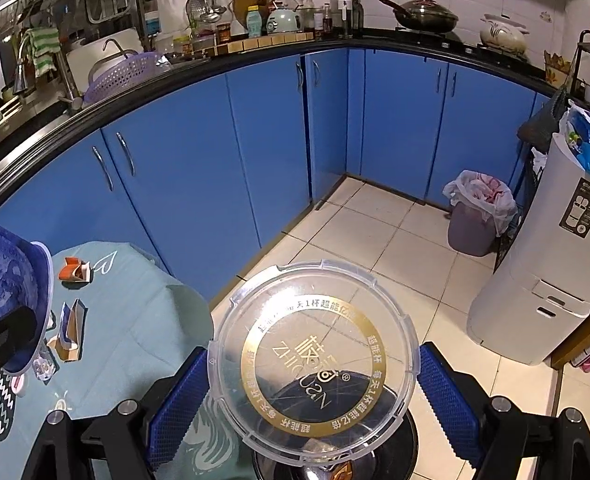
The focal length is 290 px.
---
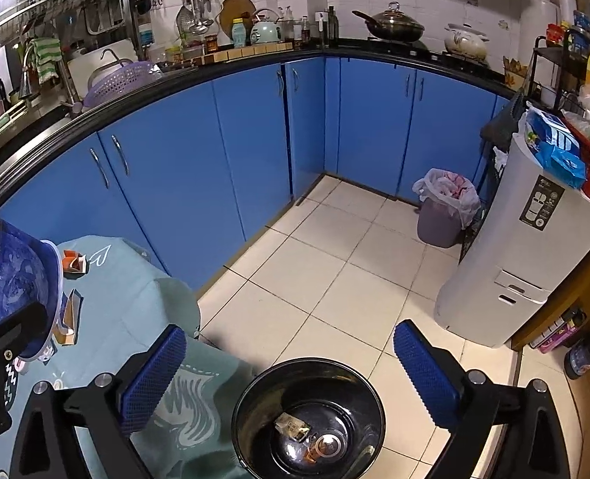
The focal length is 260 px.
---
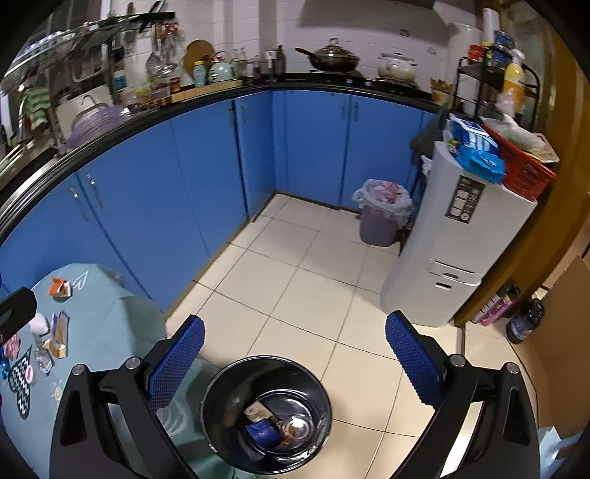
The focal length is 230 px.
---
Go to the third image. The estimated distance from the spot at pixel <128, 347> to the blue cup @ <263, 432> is 364mm.
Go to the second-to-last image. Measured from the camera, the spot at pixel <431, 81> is 863mm away.
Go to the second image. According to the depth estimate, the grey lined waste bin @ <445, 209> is 978mm from the camera.
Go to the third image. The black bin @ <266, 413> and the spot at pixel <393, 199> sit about 1097mm from each other.
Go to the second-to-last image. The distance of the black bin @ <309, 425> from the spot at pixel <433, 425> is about 475mm.
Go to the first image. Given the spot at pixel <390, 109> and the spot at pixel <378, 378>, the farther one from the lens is the spot at pixel <390, 109>.
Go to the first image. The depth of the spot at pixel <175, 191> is 717mm.
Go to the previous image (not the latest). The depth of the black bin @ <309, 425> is 469mm.
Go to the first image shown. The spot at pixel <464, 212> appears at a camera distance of 1009mm.
